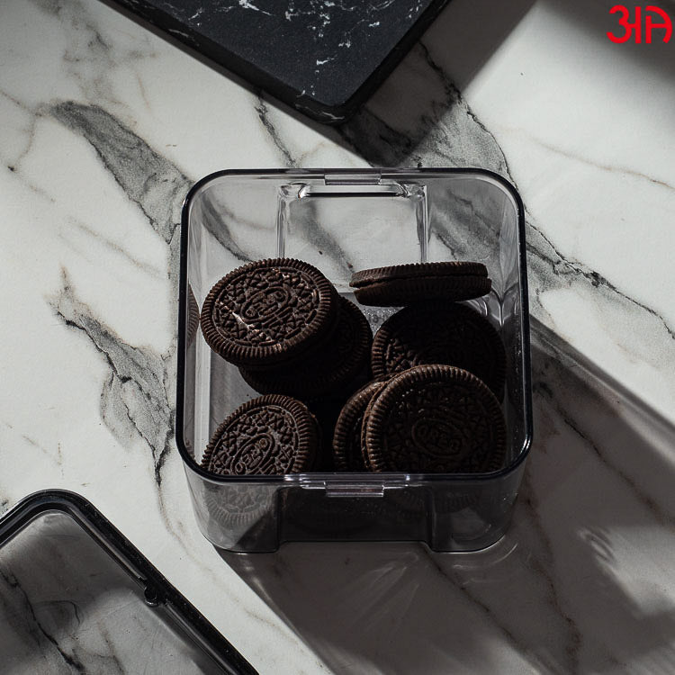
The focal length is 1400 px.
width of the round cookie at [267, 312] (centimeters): 4.6
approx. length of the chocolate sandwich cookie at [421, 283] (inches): 1.7
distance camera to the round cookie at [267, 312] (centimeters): 45.9
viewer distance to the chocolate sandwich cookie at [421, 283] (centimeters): 44.6
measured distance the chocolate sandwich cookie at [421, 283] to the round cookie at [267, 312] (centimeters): 5.2
